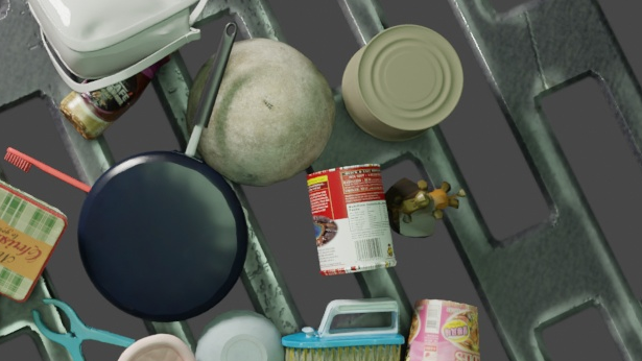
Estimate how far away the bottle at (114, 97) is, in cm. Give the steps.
Edges: (82, 136), (165, 58)
Real span: about 13.4 cm
Apparent span = sqrt((165 - 82)^2 + (136 - 58)^2) = 114 px
Focal length: about 960 px
Depth = focal length * real span / apparent span = 960 * 13.4 / 114 = 112.8 cm
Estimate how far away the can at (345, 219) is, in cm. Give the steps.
Edges: (343, 166), (359, 271)
Real span: about 12.2 cm
Apparent span = sqrt((359 - 343)^2 + (271 - 166)^2) = 106 px
Depth = focal length * real span / apparent span = 960 * 12.2 / 106 = 110.5 cm
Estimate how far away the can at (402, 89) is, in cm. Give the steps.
Edges: (341, 80), (464, 80)
Real span: about 14.4 cm
Apparent span = 464 - 341 = 123 px
Depth = focal length * real span / apparent span = 960 * 14.4 / 123 = 112.4 cm
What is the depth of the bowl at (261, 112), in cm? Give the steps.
Edges: (188, 112), (335, 112)
Real span: about 17.1 cm
Apparent span = 335 - 188 = 147 px
Depth = focal length * real span / apparent span = 960 * 17.1 / 147 = 111.7 cm
